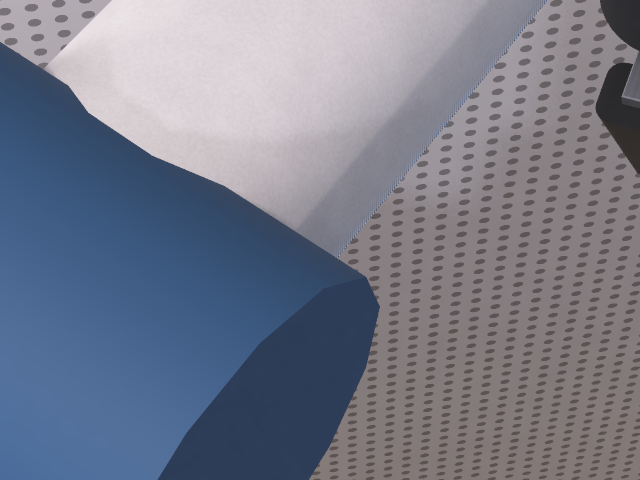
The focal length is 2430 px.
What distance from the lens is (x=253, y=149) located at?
0.495 meters

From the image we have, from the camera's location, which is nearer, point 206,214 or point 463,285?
point 206,214

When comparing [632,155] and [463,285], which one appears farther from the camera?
[463,285]

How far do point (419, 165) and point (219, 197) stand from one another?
779 mm

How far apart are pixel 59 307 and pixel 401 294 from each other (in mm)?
940

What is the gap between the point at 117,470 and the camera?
0.438m

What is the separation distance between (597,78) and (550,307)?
25.2 centimetres

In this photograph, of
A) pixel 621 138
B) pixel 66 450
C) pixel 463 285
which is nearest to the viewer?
pixel 66 450

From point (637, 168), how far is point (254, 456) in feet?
1.465

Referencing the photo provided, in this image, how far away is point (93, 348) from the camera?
44.3cm

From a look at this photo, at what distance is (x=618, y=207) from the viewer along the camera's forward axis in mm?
1334

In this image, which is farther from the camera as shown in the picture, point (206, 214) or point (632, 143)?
point (632, 143)

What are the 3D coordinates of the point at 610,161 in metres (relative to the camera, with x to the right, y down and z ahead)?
(0.154, -0.041, 1.286)

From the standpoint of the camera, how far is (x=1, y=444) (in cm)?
44.4

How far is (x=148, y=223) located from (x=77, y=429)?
4.4cm

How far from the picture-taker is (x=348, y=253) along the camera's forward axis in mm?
1327

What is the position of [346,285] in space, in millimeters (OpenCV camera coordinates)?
(5, 9, 470)

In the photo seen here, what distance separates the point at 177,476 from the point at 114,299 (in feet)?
0.113

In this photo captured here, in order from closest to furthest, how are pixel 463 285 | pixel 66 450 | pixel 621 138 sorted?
pixel 66 450, pixel 621 138, pixel 463 285

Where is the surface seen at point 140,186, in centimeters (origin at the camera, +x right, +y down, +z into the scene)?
(-3.4, -1.0, 46.7)

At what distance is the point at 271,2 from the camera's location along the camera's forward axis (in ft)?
1.687

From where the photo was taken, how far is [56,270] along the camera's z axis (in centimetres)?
45.0

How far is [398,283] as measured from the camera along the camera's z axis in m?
1.369
